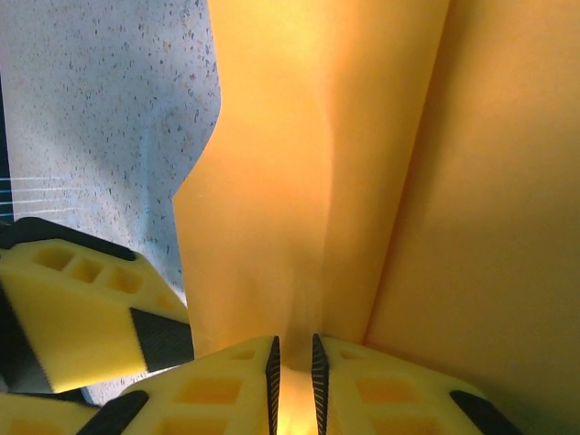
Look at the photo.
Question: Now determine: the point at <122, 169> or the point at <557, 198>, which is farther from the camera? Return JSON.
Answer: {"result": "point at <122, 169>"}

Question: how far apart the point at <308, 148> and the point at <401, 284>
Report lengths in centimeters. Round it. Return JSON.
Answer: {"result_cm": 4}

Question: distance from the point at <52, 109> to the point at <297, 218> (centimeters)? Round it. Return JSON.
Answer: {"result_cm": 28}

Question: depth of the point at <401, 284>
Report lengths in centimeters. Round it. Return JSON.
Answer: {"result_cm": 8}

